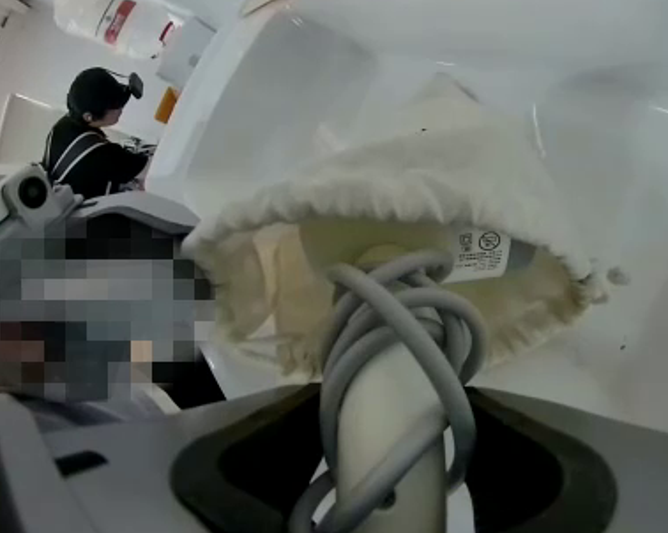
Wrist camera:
- farthest of the point at (403, 69) and the point at (453, 94): The point at (403, 69)
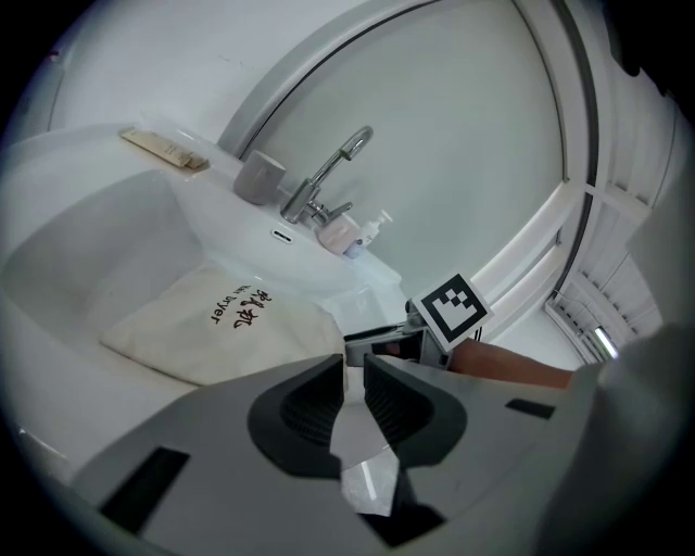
- farthest of the point at (234, 144) and the point at (328, 205): The point at (328, 205)
